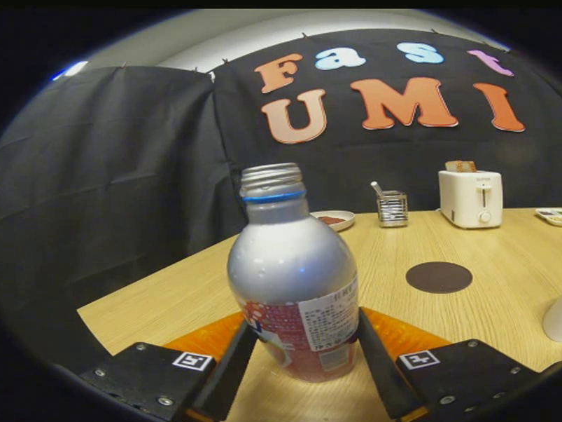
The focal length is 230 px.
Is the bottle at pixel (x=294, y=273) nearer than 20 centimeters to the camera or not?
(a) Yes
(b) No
(a) Yes
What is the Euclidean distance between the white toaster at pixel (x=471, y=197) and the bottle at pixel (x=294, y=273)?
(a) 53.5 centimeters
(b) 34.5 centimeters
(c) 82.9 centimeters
(a) 53.5 centimeters
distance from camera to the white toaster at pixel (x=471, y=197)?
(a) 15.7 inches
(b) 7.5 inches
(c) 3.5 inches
(a) 15.7 inches
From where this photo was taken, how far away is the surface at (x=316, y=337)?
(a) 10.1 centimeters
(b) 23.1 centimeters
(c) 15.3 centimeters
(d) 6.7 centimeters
(a) 10.1 centimeters
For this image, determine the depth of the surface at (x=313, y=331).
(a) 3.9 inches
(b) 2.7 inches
(a) 3.9 inches
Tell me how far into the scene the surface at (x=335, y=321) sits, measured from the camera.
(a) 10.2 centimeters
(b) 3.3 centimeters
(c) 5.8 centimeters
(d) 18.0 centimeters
(a) 10.2 centimeters
